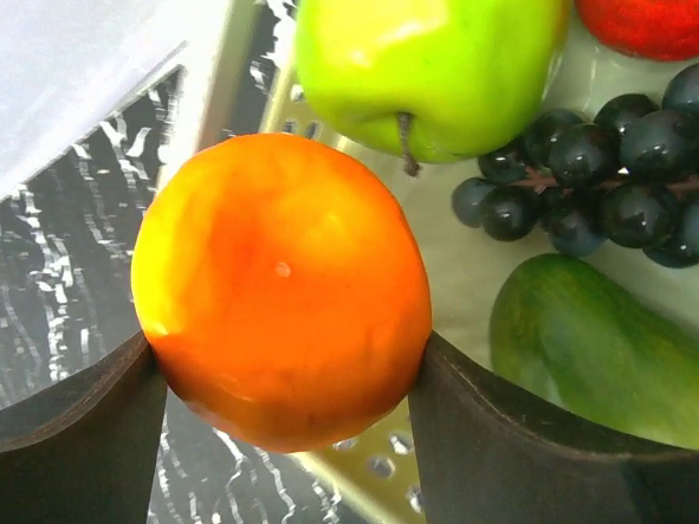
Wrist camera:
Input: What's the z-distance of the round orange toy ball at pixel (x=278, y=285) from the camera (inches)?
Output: 4.5 inches
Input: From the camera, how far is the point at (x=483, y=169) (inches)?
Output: 7.1 inches
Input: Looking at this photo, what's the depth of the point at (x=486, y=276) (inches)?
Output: 7.8 inches
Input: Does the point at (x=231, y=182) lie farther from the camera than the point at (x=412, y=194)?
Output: no
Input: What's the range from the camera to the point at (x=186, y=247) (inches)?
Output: 4.3 inches
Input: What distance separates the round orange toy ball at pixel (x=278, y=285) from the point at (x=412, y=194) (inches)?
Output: 4.2 inches
